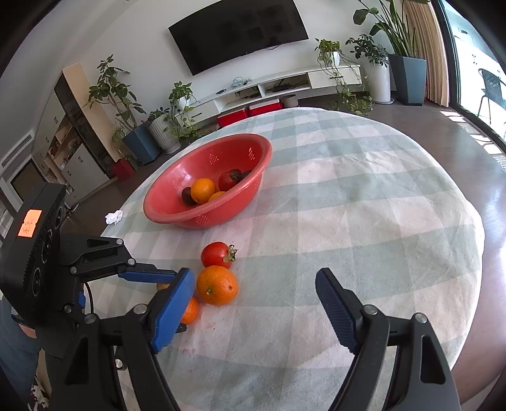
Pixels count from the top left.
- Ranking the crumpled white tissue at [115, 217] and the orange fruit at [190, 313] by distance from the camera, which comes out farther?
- the crumpled white tissue
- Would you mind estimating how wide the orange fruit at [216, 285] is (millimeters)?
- roughly 37 millimetres
